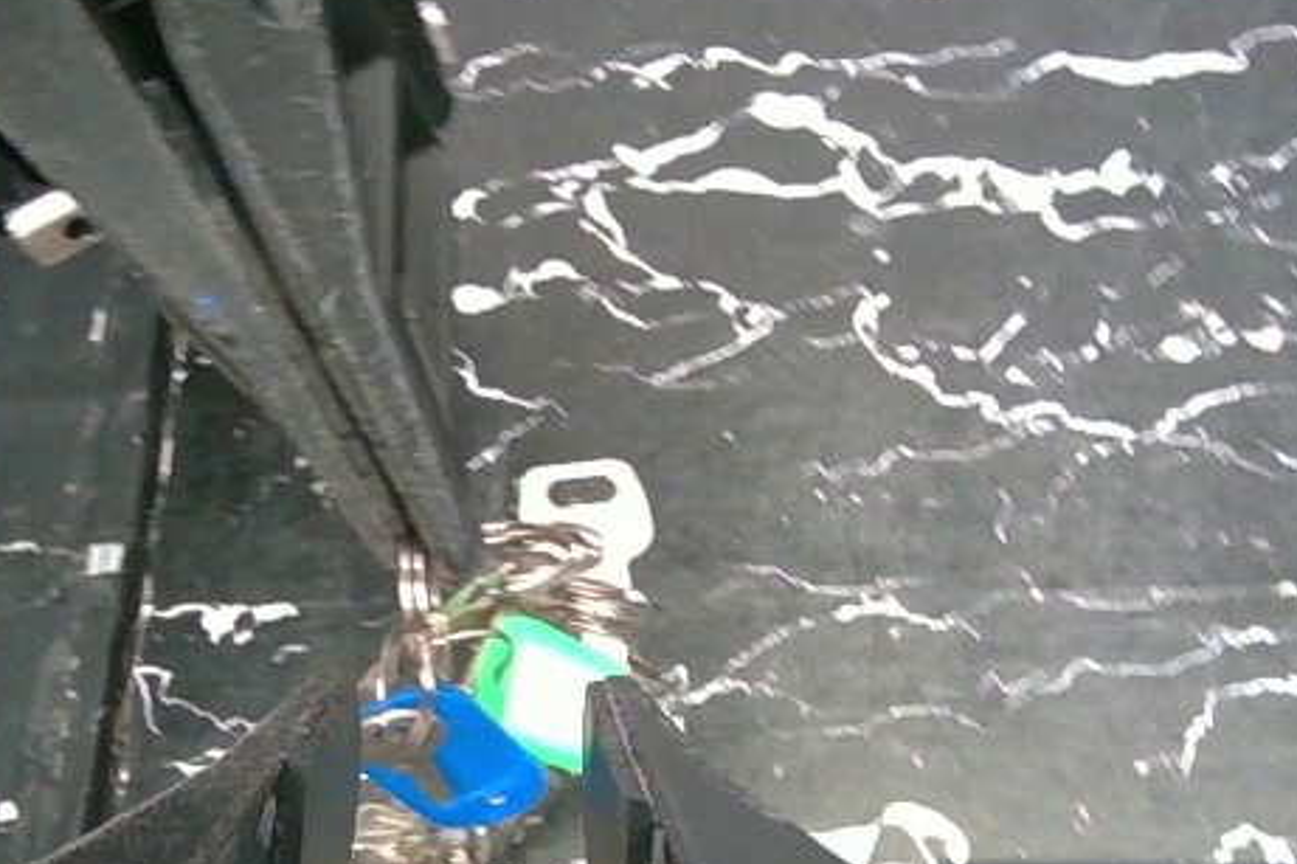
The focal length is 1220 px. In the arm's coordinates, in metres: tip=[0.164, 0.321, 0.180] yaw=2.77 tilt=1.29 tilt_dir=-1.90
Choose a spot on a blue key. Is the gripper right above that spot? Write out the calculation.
Blue key: at (488, 769)
Where the gripper would land: (508, 765)
Gap right in the image ~ -0.004 m
Gap up in the image ~ 0.001 m
Image right, in the arm's axes = (cos(yaw), sin(yaw)) = (cos(2.77), sin(2.77)) = (-0.932, 0.363)
Image up, in the arm's axes = (-sin(yaw), cos(yaw)) = (-0.363, -0.932)
Move = gap right * image right + gap up * image up = -0.004 * (-0.932, 0.363) + 0.001 * (-0.363, -0.932) = (0.003, -0.002) m
Goal = tip + move = (0.164, 0.321) + (0.003, -0.002) = (0.167, 0.319) m
Distance to move = sqrt(0.003**2 + (-0.002)**2) = 0.004 m
Lined up (within 0.02 m)? 0.004 < 0.02, so yes
